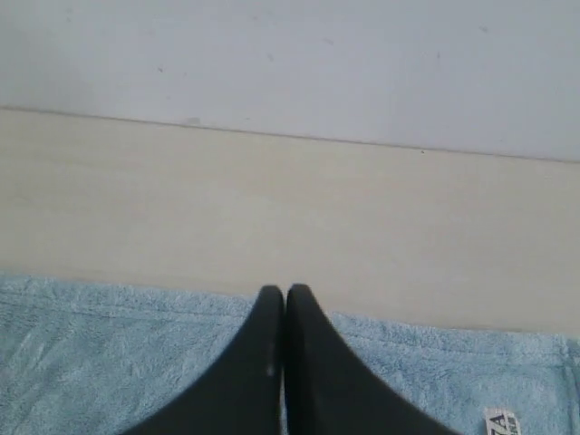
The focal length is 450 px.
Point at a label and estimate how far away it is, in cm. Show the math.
Location: (502, 421)
Edge pixels: (486, 421), (517, 421)
Apparent size = 517 − 486 = 31 px
Physical size ≈ 1.9 cm
Distance = focal length × physical size / apparent size = 450 × 1.9 / 31 = 27.6 cm
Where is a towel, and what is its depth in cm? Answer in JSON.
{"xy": [95, 355], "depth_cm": 31.0}
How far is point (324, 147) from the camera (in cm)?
39.5
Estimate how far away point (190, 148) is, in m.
0.403
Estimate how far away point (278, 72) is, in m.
0.354
